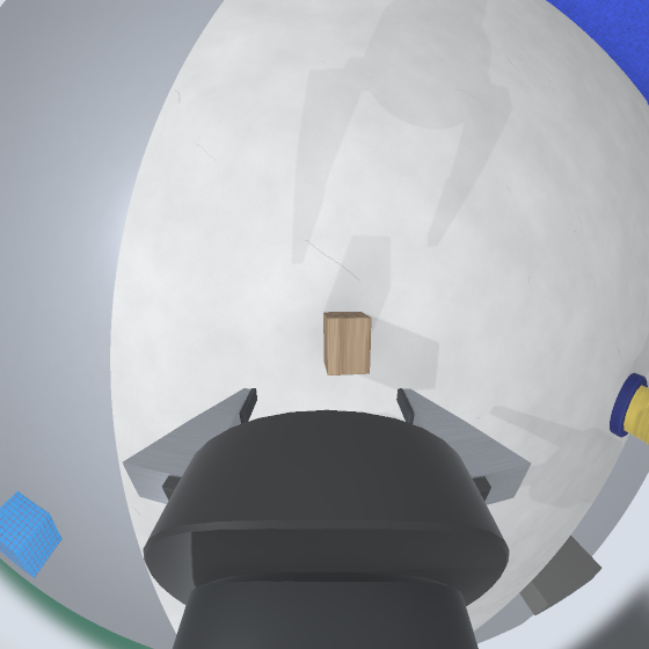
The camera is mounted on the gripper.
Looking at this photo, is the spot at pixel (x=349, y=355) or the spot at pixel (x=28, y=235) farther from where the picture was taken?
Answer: It's the spot at pixel (x=28, y=235).
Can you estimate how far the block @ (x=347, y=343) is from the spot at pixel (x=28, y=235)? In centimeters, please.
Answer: Roughly 141.4 centimetres in a straight line.
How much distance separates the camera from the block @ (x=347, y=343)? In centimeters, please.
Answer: I'd say 14.9 centimetres.
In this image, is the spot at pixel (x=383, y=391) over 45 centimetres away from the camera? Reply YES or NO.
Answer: NO
